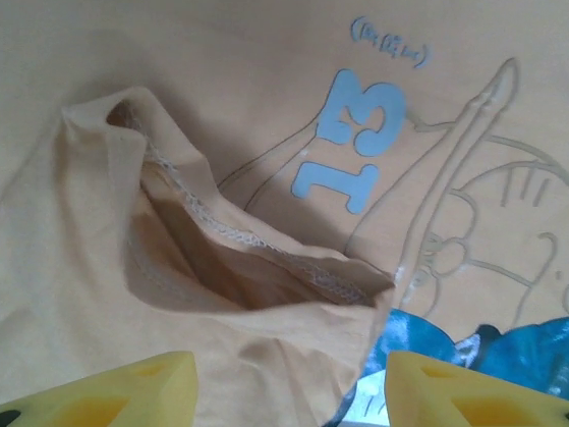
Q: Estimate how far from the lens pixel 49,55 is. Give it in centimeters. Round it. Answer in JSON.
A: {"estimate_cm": 11}
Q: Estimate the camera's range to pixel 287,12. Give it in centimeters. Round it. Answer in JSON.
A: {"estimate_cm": 12}
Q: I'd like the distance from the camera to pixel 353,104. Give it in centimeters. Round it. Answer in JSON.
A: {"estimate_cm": 13}
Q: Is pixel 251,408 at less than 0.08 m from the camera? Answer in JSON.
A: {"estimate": false}
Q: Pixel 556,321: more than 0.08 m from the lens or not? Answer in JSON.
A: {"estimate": true}
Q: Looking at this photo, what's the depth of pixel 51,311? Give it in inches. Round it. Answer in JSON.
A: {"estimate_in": 5}
